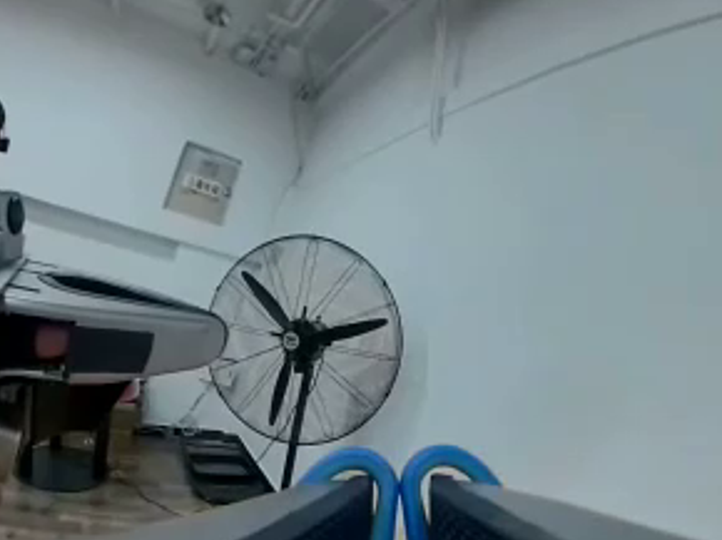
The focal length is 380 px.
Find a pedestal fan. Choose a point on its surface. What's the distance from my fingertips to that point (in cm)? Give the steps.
Where the fingertips would meet: at (386, 470), depth ≈ 10.7 cm
Pedestal fan: at (304, 372), depth ≈ 132.2 cm
Forward = object depth - fingertip depth = 132.2 - 10.7 = 121.5 cm
Right of the fingertips ≈ -37.1 cm
Down from the fingertips ≈ 23.3 cm
Distance = √(forward² + right² + down²) = √(121.5² + (-37.1)² + 23.3²) = 129.2 cm
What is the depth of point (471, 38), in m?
1.553
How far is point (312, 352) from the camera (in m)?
1.290
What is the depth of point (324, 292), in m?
1.314
